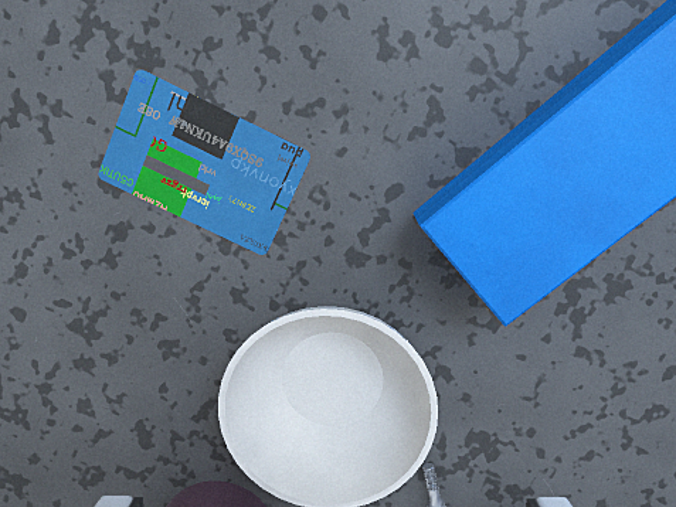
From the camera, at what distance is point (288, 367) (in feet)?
0.929

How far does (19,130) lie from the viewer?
27.0 centimetres

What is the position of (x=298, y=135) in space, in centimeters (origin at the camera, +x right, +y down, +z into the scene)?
(-1.8, -5.4, 26.3)

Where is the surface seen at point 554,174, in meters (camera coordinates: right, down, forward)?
(0.084, -0.030, 0.222)

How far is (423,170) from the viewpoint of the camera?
0.865ft

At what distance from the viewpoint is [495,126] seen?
0.258 m

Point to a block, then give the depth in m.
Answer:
(631, 128), 0.217 m

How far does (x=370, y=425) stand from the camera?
0.930 feet

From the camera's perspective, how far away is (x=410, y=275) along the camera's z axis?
0.274 meters

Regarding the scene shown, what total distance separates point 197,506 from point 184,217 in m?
0.140

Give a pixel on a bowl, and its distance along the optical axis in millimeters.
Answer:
(328, 408), 287 millimeters

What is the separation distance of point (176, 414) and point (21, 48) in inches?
7.34

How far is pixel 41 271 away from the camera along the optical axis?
0.284m

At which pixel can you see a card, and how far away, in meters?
(203, 163), 0.267 meters

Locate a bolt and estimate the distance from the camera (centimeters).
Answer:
(432, 492), 29.0 centimeters

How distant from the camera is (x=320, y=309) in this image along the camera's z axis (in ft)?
0.786
